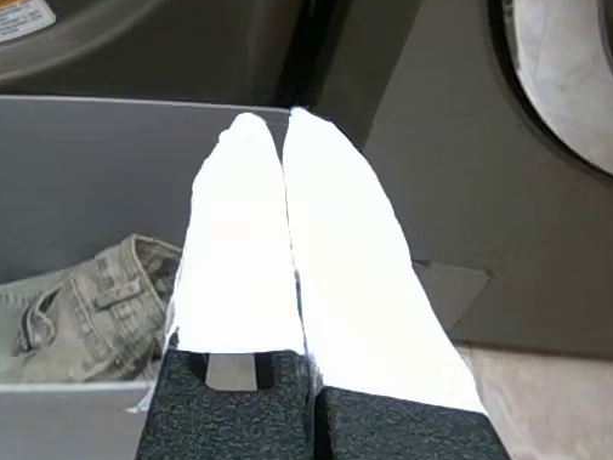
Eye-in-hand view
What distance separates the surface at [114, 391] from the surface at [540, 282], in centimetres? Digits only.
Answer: 50.3
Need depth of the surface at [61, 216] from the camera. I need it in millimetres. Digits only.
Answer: 716
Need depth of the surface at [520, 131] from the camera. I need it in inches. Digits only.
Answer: 27.2
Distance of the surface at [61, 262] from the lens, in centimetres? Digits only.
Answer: 76.1
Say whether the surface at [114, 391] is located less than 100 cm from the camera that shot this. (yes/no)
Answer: yes
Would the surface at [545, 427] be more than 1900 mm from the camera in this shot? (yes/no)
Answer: no
